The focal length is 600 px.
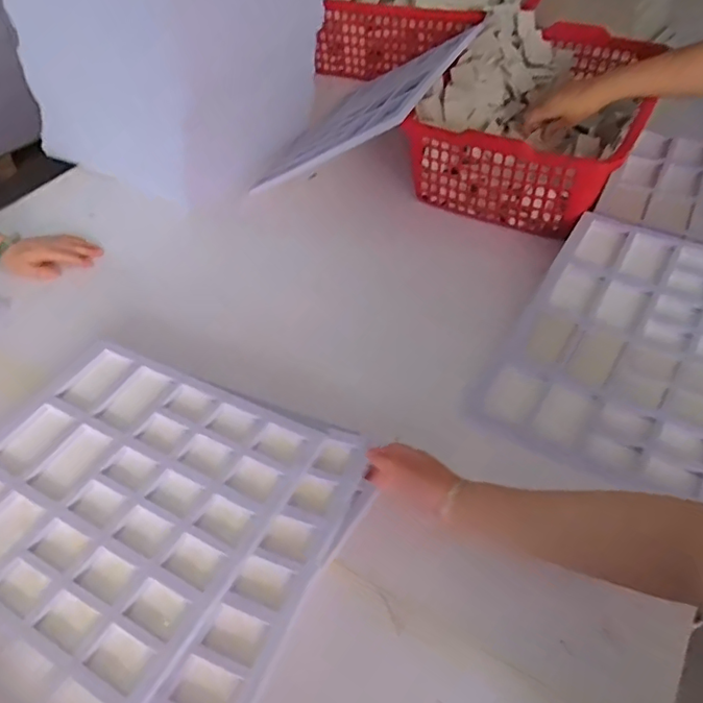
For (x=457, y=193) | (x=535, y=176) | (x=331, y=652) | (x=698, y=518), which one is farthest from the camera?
(x=457, y=193)

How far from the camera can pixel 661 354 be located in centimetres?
79.1

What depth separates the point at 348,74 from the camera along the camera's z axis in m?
1.429

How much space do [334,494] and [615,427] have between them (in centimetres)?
35.2

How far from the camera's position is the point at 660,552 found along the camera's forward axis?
480 mm

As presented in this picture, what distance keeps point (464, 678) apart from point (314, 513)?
0.203 meters

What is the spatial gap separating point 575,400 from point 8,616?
0.655 meters

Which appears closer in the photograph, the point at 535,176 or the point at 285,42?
the point at 535,176

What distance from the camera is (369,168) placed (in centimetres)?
106.7

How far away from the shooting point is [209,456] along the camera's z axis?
25.49 inches

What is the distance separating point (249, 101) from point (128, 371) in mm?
605

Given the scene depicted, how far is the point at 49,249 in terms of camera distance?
37.62 inches

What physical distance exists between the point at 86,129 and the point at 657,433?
1082mm

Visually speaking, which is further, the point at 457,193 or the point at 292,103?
the point at 292,103

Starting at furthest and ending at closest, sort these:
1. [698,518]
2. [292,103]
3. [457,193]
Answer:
1. [292,103]
2. [457,193]
3. [698,518]

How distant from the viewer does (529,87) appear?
1121 millimetres

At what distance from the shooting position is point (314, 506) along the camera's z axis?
1.999ft

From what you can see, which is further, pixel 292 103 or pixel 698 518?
pixel 292 103

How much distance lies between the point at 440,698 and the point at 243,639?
0.185m

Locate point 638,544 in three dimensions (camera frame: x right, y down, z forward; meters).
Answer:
(0.229, 0.156, 0.490)

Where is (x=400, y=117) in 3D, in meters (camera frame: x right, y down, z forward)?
(0.075, -0.372, 0.978)

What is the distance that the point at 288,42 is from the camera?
1.061 metres

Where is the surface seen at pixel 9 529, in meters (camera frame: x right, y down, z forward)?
(-0.352, 0.183, 0.590)
